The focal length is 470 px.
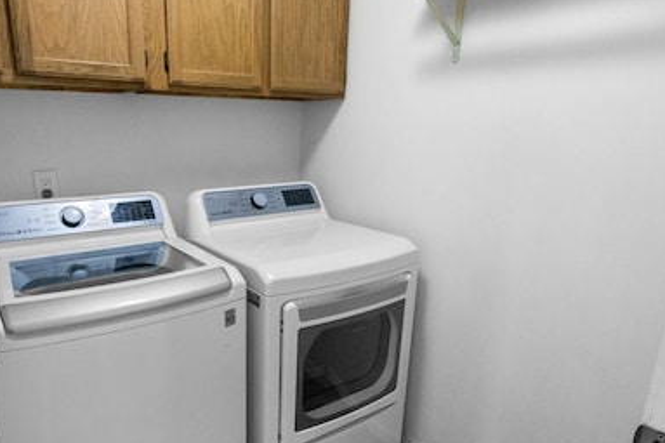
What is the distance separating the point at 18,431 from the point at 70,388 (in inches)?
6.1

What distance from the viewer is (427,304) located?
1.95 metres

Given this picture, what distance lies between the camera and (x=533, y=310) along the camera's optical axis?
165 centimetres

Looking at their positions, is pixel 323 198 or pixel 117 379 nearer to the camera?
pixel 117 379

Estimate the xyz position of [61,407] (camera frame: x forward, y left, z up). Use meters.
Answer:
(1.06, 0.68, -0.46)

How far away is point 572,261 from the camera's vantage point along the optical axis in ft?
5.09

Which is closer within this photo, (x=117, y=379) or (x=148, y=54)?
(x=117, y=379)

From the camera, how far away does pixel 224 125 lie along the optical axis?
2.14 metres

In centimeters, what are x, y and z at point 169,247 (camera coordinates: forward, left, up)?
(160, 58, -9)

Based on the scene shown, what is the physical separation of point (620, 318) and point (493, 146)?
0.65 m

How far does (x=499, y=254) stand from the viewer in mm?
1712

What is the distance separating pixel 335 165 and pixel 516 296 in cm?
97

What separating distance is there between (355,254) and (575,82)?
2.65 ft

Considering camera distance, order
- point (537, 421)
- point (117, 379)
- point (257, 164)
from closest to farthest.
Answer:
point (117, 379), point (537, 421), point (257, 164)

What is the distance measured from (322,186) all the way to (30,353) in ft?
5.06

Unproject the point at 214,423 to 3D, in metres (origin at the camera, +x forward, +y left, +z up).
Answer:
(1.37, 0.37, -0.63)

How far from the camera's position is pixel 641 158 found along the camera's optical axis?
55.6 inches

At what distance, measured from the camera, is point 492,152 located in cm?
170

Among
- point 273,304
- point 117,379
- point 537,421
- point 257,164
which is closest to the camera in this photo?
point 117,379

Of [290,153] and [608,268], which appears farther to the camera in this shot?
[290,153]

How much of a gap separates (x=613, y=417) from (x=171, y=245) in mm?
1510

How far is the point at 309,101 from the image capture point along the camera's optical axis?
2339 millimetres

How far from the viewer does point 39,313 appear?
1016 millimetres
